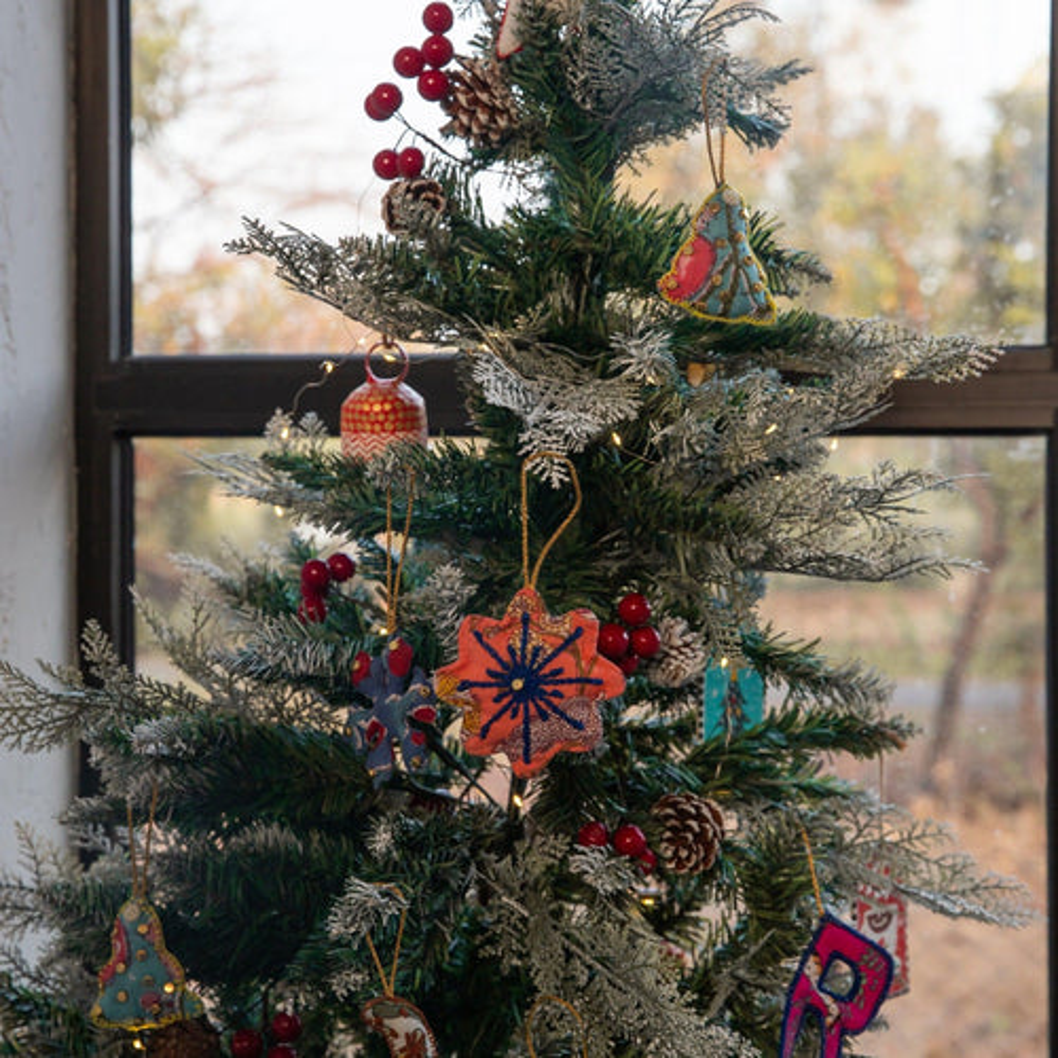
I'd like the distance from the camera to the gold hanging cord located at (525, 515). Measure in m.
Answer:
0.992 m
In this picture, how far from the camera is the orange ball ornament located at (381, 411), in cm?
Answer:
109.2 cm
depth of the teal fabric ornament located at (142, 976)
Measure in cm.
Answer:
103.2 cm
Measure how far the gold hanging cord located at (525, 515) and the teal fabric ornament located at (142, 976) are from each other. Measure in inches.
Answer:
13.1 in
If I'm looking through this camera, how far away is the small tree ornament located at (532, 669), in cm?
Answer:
99.4 cm
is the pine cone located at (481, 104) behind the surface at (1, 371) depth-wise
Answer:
No
